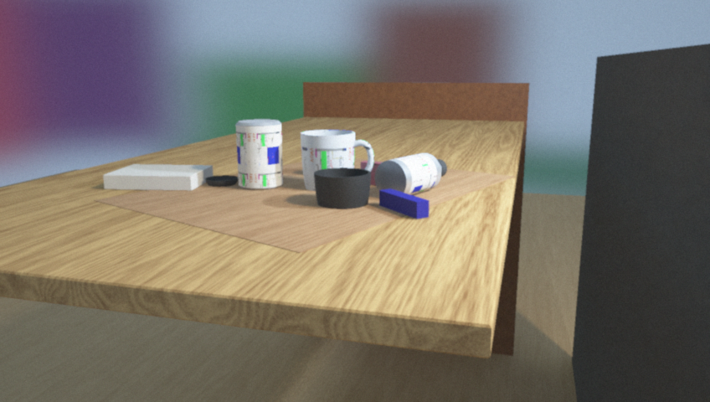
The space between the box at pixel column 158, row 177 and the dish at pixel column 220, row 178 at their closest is 0.5 cm.
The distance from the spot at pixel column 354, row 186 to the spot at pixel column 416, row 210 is 10.2 cm.
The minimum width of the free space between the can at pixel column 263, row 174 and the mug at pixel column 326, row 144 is 3.3 cm.
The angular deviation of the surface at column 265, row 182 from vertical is 0°.
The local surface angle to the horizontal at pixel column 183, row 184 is 90°.
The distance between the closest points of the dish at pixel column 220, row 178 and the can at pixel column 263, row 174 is 0.8 cm.
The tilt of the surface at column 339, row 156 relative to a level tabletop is 88°.
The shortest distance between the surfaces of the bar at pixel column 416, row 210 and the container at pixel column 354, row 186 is 1.5 cm.
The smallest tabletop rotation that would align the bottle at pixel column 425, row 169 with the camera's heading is 40°.
